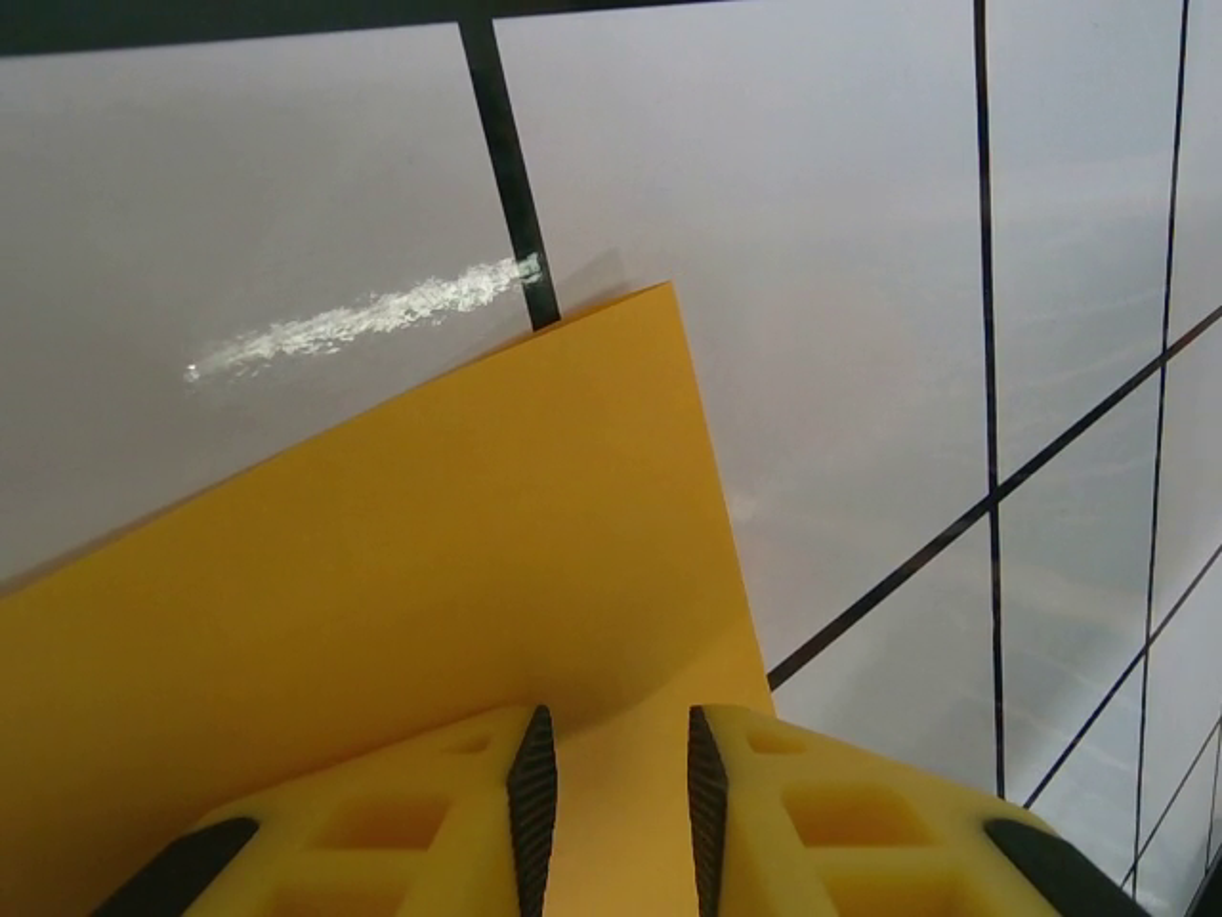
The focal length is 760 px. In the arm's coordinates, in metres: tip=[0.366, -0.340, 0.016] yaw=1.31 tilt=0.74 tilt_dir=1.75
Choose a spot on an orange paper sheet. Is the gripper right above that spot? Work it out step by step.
Orange paper sheet: pixel (506, 535)
Spot straight below the gripper: (592, 721)
Gap right in the image ≈ -0.013 m
Gap up in the image ≈ 0.028 m
Image right, in the arm's axes = (cos(yaw), sin(yaw)) = (cos(1.31), sin(1.31)) = (0.258, 0.966)
Image up, in the arm's axes = (-sin(yaw), cos(yaw)) = (-0.966, 0.258)
Move = gap right × image right + gap up × image up = -0.013 × (0.258, 0.966) + 0.028 × (-0.966, 0.258) = (-0.030, -0.005) m
Goal = tip + move = (0.366, -0.340) + (-0.030, -0.005) = (0.336, -0.345) m
Distance to move = √((-0.030)² + (-0.005)²) = 0.030 m
Lined up (within 0.02 m)? 0.030 ≥ 0.02, so no
